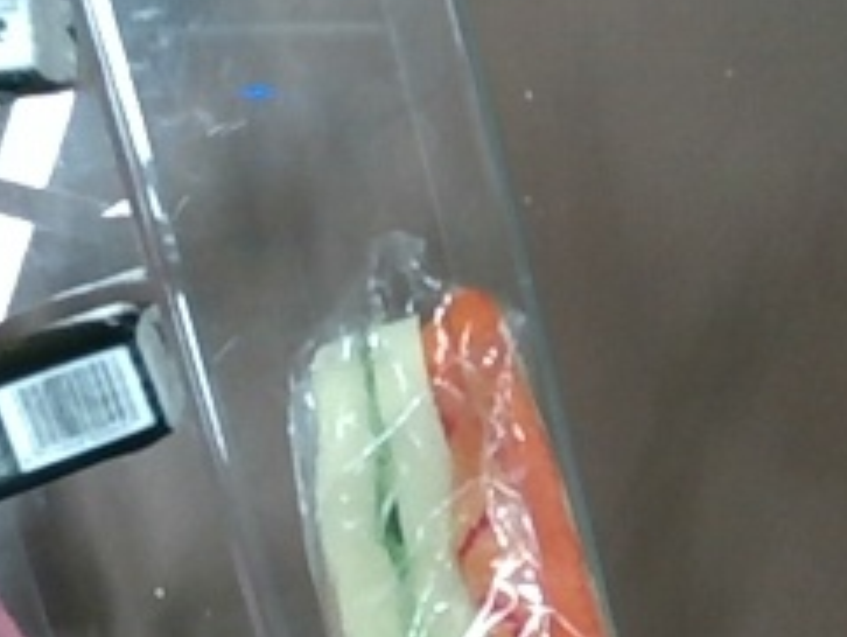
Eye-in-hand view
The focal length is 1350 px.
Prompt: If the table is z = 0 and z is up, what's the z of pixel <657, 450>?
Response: It's 0.000 metres up.

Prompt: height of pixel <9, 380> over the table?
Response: It's 0.140 metres up.

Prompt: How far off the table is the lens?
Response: The camera is at 0.435 metres.

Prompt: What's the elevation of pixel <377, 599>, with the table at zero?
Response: Its height is 0.195 metres.

